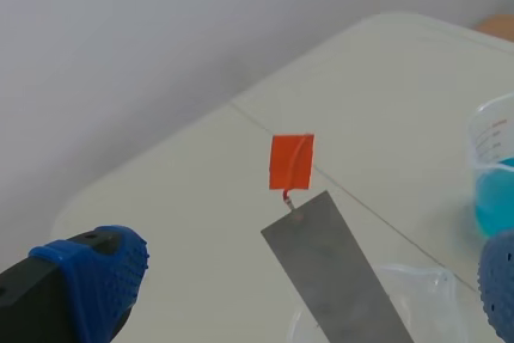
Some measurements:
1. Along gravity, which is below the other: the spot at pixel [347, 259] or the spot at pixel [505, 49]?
the spot at pixel [505, 49]
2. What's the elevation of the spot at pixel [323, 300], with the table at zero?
3.2 inches
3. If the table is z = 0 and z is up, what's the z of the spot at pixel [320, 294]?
3.4 inches
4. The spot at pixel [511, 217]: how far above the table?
1.5 inches
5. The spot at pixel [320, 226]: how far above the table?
4.5 inches
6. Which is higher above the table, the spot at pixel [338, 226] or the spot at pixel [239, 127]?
the spot at pixel [338, 226]
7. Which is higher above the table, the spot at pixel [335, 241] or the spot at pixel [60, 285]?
the spot at pixel [60, 285]
